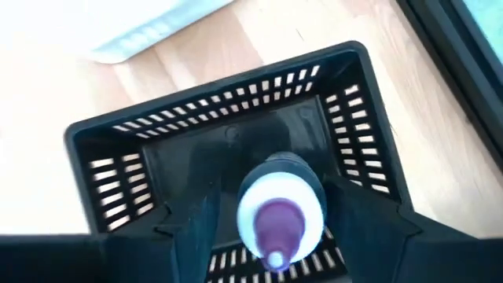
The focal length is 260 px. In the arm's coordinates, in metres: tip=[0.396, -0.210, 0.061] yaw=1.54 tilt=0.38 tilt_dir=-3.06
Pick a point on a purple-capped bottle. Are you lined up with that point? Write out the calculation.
Purple-capped bottle: pixel (281, 207)
Where the gripper would land: (275, 183)
Error right in the picture ~ -0.001 m
Error up in the picture ~ -0.001 m
Picture right, in the arm's axes = (cos(yaw), sin(yaw)) = (cos(1.54), sin(1.54)) = (0.031, 1.000)
Picture up, in the arm's axes = (-sin(yaw), cos(yaw)) = (-1.000, 0.031)
Move = error right * picture right + error up * picture up = -0.001 * (0.031, 1.000) + (-0.001) * (-1.000, 0.031) = (0.001, -0.001) m
New position = tip + move = (0.396, -0.210) + (0.001, -0.001) = (0.397, -0.211) m
Distance to move = sqrt(0.001**2 + (-0.001)**2) = 0.001 m
Lined up (within 0.02 m)? 0.001 < 0.02, so yes
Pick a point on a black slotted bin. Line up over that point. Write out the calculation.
Black slotted bin: pixel (152, 150)
Where the gripper would land: (275, 183)
Error right in the picture ~ -0.081 m
Error up in the picture ~ 0.011 m
Picture right, in the arm's axes = (cos(yaw), sin(yaw)) = (cos(1.54), sin(1.54)) = (0.031, 1.000)
Picture up, in the arm's axes = (-sin(yaw), cos(yaw)) = (-1.000, 0.031)
Move = error right * picture right + error up * picture up = -0.081 * (0.031, 1.000) + 0.011 * (-1.000, 0.031) = (-0.014, -0.081) m
New position = tip + move = (0.396, -0.210) + (-0.014, -0.081) = (0.382, -0.291) m
Distance to move = sqrt((-0.014)**2 + (-0.081)**2) = 0.082 m
Lined up before moving (within 0.02 m)? 0.082 >= 0.02, so no
